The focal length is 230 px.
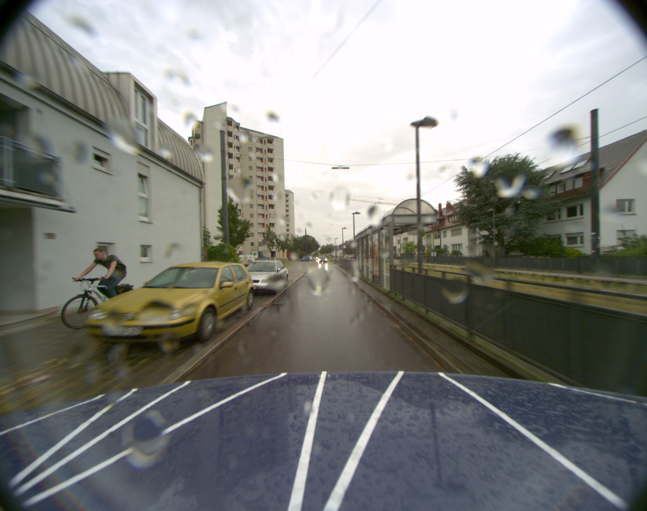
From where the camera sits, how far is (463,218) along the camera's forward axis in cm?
2802

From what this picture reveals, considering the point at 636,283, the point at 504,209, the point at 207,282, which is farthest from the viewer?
the point at 504,209

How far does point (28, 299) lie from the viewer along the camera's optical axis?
5494mm

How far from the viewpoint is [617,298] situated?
24.3 feet

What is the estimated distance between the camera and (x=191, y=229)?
39.1 feet

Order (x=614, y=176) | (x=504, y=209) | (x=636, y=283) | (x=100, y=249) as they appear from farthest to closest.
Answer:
(x=504, y=209) → (x=614, y=176) → (x=636, y=283) → (x=100, y=249)

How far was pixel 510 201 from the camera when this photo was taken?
23.2 m

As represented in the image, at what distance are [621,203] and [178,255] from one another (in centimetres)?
3786

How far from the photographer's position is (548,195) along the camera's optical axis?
22.0 meters

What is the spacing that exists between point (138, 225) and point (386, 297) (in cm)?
950

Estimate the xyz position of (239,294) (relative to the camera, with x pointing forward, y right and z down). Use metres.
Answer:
(5.83, -2.18, 0.94)

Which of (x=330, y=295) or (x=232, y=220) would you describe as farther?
(x=232, y=220)

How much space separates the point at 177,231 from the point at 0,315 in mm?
6032

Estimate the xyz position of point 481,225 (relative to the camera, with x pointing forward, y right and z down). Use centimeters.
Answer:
(2528, 1743, -357)

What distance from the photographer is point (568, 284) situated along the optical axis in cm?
981

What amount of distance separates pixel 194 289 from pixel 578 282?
47.4 ft

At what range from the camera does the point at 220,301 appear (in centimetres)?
485

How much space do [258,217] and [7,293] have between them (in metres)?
60.1

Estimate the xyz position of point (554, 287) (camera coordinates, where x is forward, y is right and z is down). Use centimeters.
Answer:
(1003, 1014, 131)

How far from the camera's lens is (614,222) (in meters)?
20.3

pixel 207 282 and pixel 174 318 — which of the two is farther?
pixel 207 282

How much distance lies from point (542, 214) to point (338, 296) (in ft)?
83.2
